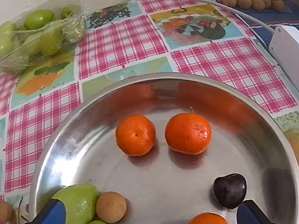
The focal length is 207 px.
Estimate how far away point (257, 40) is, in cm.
24.6
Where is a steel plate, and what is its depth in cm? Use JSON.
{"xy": [162, 76], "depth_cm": 19.8}
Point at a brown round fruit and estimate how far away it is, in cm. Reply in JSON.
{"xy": [111, 206], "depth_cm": 16.1}
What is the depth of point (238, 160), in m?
0.180
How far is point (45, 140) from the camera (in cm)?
22.6
